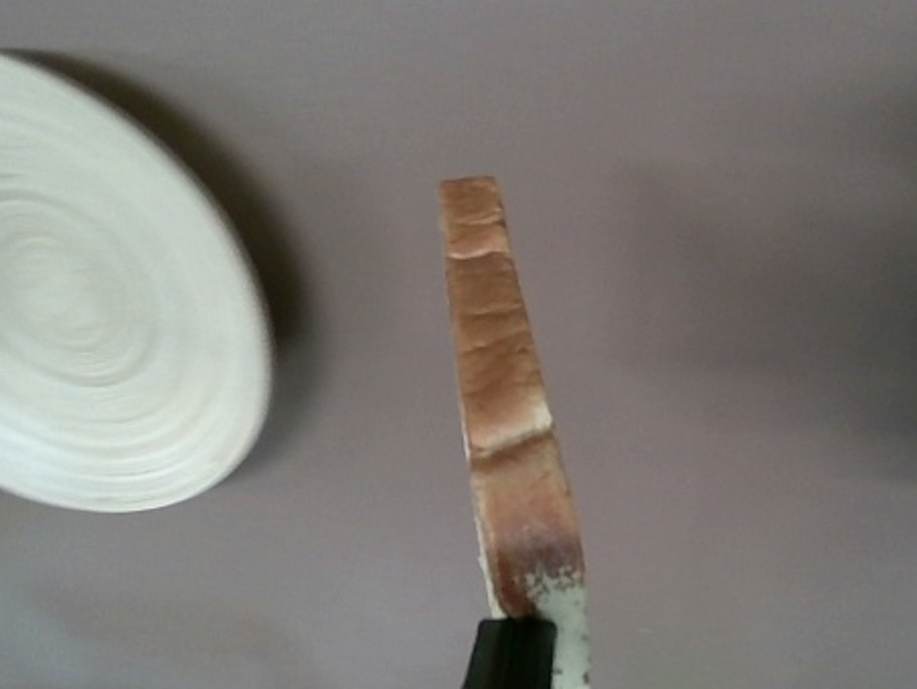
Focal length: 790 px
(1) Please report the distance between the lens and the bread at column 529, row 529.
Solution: 15.1 cm
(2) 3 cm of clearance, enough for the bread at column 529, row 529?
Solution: yes
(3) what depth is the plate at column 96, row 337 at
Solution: 49.9 cm
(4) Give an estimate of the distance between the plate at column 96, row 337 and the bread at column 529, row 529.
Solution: 46.1 cm
